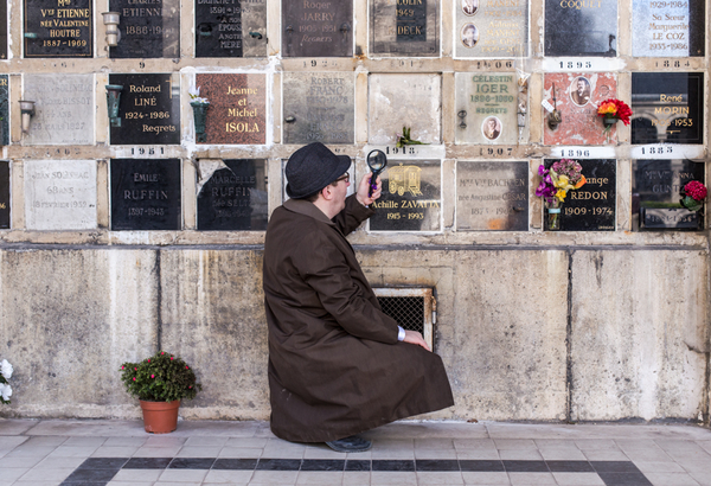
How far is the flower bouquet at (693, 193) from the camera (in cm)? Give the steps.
Edges: (699, 181), (686, 208)
True size ≈ 21.4 cm
Size in pixels = √((699 - 686)² + (208 - 181)²) = 30 px
Focal length ≈ 620 px
Depth = focal length × true size / size in pixels = 620 × 21.4 / 30 = 442.3 cm
